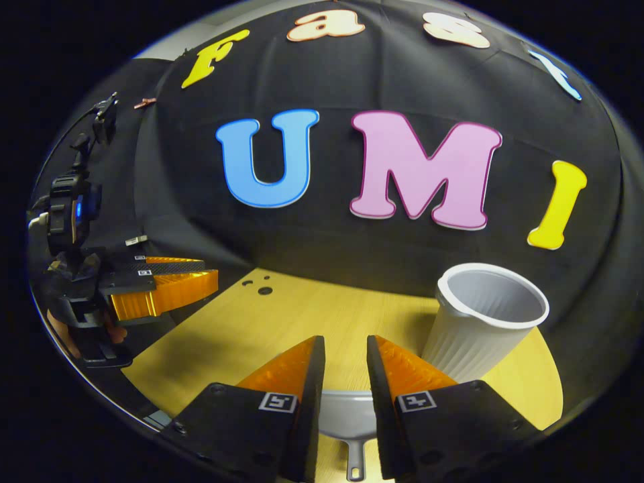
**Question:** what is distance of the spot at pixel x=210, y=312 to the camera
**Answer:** Approximately 57.1 centimeters.

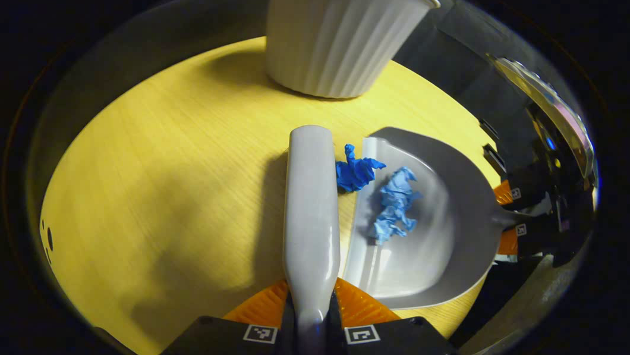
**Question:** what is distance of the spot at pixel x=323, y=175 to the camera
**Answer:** Approximately 12.2 centimeters.

